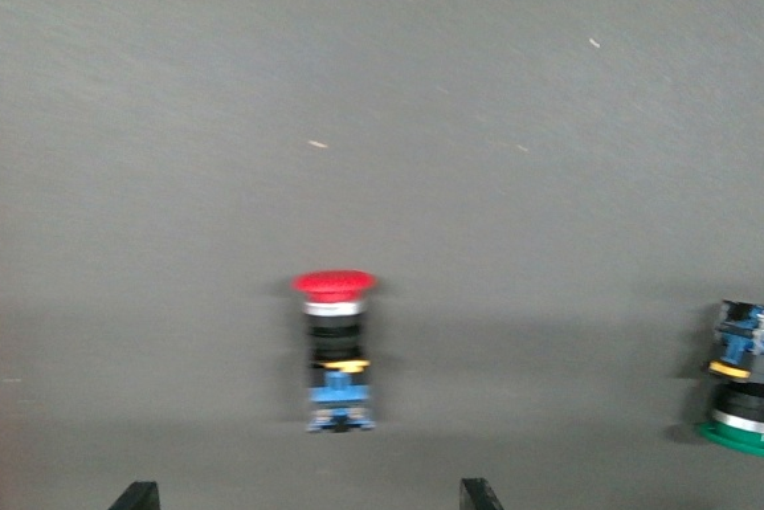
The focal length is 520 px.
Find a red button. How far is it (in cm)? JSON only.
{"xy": [330, 286], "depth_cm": 24.0}
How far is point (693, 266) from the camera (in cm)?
27.6
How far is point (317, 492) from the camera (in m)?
0.30
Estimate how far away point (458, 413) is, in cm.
29.2
